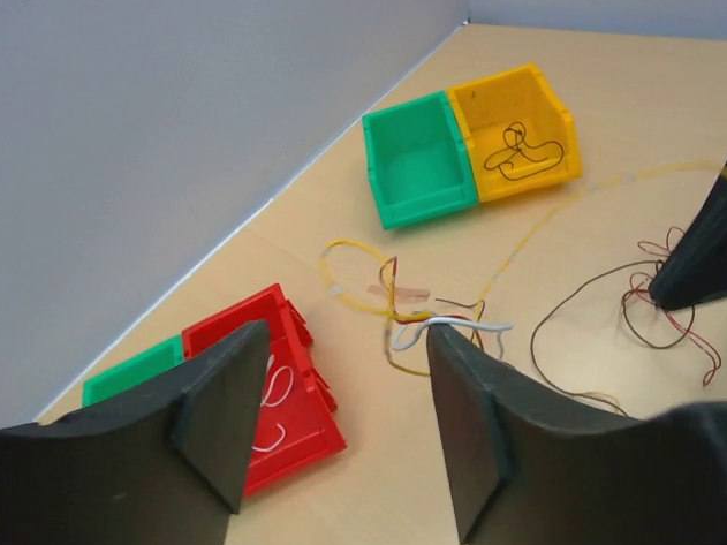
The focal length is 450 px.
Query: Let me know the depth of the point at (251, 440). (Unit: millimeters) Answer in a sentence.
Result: The point at (251, 440) sits 127 mm from the camera.
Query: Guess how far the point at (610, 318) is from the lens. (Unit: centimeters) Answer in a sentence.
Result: In camera coordinates, the point at (610, 318) has a depth of 43.1 cm.
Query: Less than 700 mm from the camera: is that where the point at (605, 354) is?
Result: yes
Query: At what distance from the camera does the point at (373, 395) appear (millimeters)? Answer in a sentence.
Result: From the viewpoint of this photo, the point at (373, 395) is 458 mm away.
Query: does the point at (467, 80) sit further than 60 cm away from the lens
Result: yes
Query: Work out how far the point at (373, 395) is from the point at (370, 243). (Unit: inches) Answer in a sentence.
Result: The distance of the point at (373, 395) from the point at (370, 243) is about 8.3 in.
